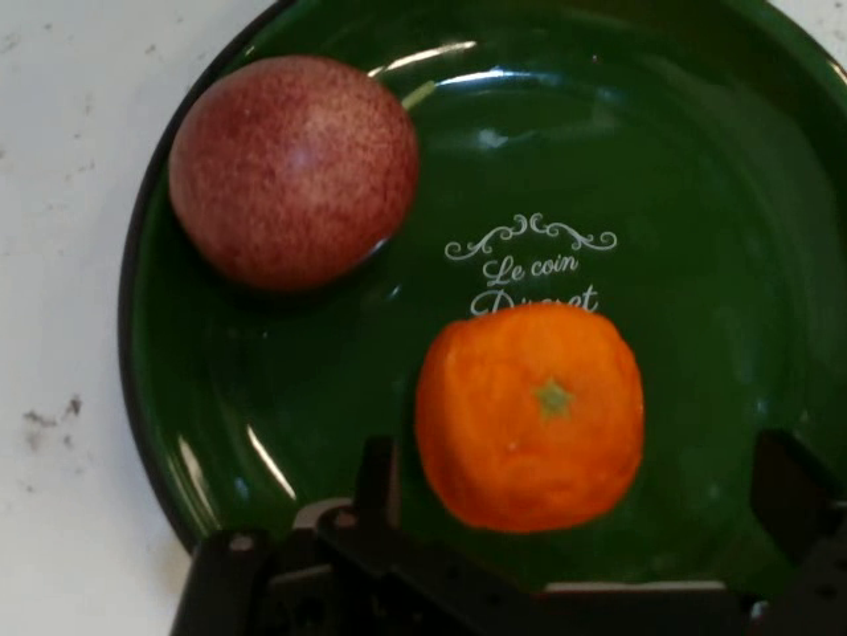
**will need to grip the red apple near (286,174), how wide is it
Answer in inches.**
2.6 inches

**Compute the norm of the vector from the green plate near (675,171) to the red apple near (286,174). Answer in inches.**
5.2 inches

